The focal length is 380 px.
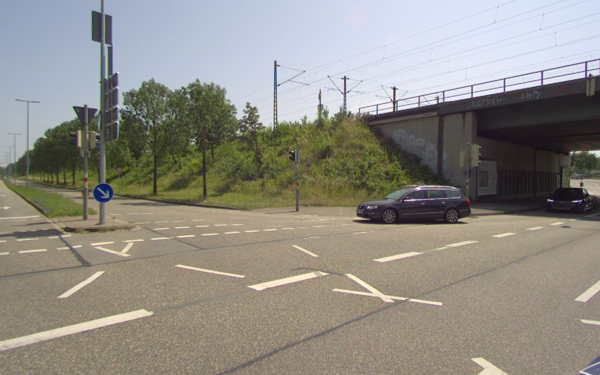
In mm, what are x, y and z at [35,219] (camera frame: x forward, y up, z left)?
(14067, -1159, 10024)

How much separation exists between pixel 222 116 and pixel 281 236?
19.6 meters

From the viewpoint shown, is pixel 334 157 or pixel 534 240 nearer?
pixel 534 240

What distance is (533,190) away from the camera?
36.5 metres

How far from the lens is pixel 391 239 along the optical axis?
10189 millimetres

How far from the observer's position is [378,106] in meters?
33.3

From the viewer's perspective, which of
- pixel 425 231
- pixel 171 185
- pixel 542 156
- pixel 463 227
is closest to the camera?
pixel 425 231

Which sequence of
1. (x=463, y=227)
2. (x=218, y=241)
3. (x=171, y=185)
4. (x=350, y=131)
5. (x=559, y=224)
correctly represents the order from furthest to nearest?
(x=171, y=185), (x=350, y=131), (x=559, y=224), (x=463, y=227), (x=218, y=241)

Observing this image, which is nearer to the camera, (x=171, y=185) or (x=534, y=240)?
(x=534, y=240)

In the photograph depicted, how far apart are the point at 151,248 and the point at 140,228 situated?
150 inches

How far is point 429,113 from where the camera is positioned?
2914cm

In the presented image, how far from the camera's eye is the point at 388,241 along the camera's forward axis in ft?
32.0

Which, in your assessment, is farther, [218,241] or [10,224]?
[10,224]

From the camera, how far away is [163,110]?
107 ft

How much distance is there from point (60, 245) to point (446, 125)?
85.9 feet

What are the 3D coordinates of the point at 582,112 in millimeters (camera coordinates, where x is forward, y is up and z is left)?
(23307, 4277, -16810)

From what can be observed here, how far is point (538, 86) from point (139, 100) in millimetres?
29357

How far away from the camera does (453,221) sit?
51.6 ft

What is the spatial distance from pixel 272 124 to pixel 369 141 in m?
17.5

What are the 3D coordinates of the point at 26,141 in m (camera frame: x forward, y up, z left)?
(42.51, 5.12, 31.41)

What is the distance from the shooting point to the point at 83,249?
811 cm

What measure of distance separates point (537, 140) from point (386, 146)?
1644cm

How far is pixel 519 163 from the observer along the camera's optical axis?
33421 millimetres
